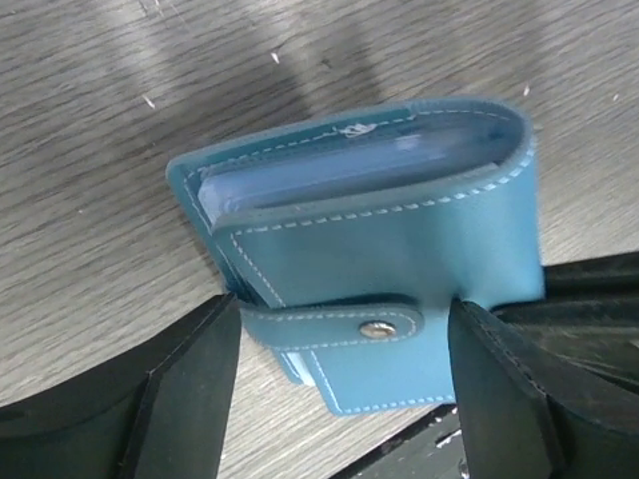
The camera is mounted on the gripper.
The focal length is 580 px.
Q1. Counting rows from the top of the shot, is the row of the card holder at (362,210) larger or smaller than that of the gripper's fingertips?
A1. smaller

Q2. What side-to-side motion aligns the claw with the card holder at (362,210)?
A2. right by 5 millimeters

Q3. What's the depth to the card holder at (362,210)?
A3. roughly 119 millimeters

